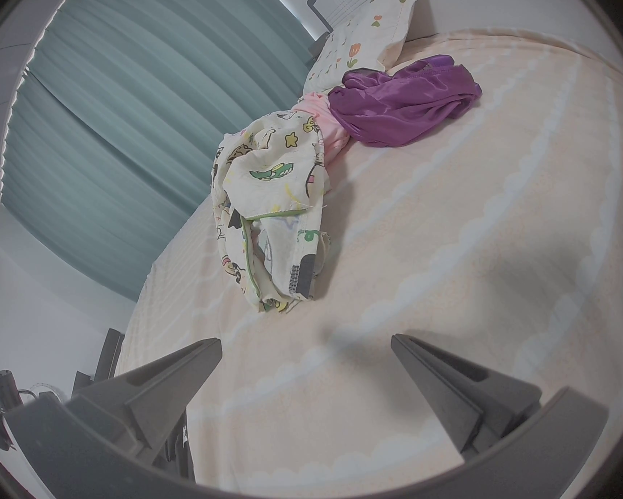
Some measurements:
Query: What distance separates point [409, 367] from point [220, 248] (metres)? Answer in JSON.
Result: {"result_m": 0.257}
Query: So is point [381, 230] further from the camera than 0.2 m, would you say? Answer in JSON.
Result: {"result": false}
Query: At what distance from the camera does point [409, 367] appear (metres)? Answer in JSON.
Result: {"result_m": 0.072}
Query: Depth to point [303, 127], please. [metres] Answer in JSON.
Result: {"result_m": 0.228}
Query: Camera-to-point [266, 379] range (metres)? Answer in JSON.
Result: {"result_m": 0.139}
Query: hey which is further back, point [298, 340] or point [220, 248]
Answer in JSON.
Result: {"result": "point [220, 248]"}
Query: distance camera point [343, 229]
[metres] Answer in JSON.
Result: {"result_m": 0.181}
